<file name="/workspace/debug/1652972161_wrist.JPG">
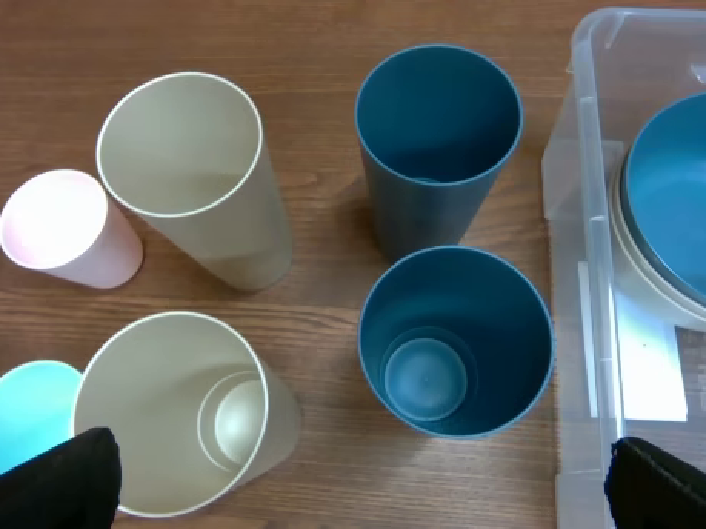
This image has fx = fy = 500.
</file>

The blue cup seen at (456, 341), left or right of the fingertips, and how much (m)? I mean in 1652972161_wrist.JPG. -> right by 0.065 metres
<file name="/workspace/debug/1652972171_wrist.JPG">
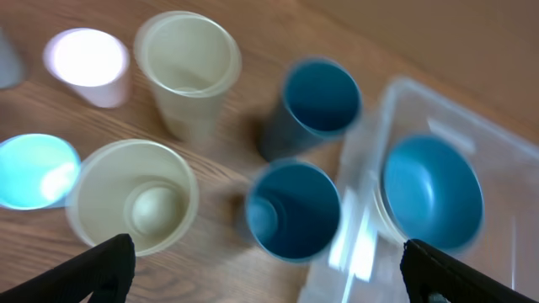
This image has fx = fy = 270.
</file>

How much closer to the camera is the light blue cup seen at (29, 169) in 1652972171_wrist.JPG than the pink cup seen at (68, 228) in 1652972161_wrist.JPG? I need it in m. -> 0.056 metres
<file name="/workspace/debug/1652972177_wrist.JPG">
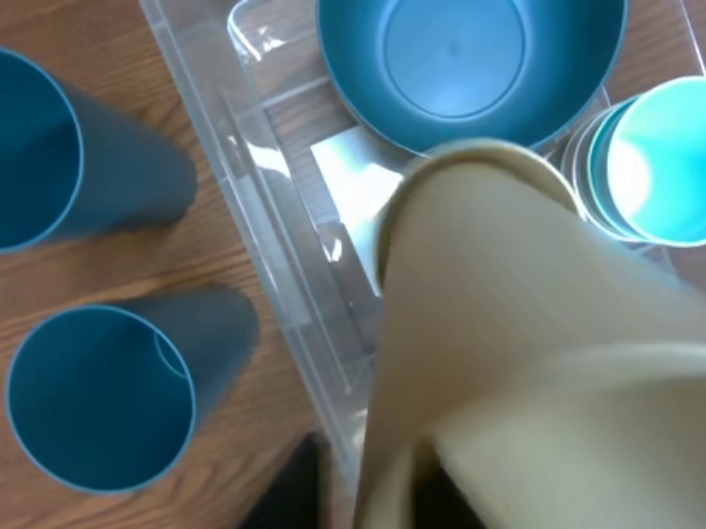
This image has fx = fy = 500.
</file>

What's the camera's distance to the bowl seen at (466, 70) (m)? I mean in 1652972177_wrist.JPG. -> 0.342 metres
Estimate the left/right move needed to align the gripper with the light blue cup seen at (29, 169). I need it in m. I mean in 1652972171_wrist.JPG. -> left by 0.276 metres
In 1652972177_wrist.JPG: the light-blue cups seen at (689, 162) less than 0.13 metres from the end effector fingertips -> no
